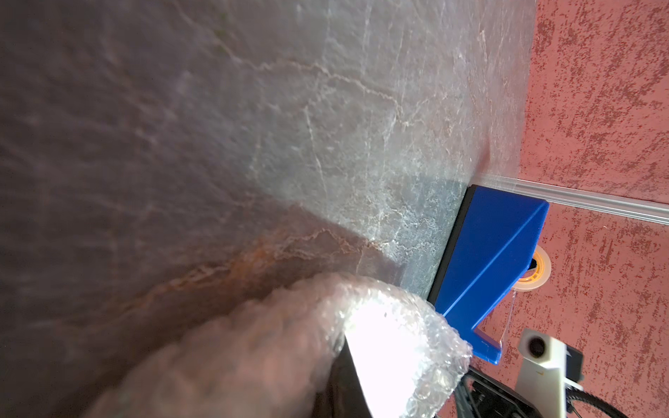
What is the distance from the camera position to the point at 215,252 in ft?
0.202

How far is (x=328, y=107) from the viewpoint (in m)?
0.078

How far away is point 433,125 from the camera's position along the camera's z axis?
0.481ft

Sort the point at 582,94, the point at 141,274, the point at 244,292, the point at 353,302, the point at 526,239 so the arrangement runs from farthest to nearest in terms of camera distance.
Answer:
1. the point at 582,94
2. the point at 526,239
3. the point at 353,302
4. the point at 244,292
5. the point at 141,274

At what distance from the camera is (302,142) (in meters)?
0.073

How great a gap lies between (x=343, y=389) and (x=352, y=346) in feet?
0.093

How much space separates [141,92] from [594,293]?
33.76 inches

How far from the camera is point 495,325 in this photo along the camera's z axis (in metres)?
0.641

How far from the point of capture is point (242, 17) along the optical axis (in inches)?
2.04

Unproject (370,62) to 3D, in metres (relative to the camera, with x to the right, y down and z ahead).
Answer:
(0.014, -0.051, 0.088)

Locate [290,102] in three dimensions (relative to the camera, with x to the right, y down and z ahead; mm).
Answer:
(-13, -28, 67)

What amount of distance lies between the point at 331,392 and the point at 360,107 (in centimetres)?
8.8

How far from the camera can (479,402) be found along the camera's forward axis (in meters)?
0.251

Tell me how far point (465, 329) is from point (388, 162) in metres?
0.193

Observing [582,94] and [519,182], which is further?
[519,182]

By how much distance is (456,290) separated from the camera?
0.234m

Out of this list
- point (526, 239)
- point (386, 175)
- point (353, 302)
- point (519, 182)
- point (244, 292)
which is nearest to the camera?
point (244, 292)

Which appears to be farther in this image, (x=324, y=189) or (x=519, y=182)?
(x=519, y=182)

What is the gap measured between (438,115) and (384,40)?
0.073 metres

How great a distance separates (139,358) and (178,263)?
2.2cm

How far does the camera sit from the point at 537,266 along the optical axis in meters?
0.224

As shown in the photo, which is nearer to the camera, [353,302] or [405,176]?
[353,302]

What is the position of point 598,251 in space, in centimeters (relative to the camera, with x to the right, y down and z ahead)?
(64.4, 9.7, 58.7)
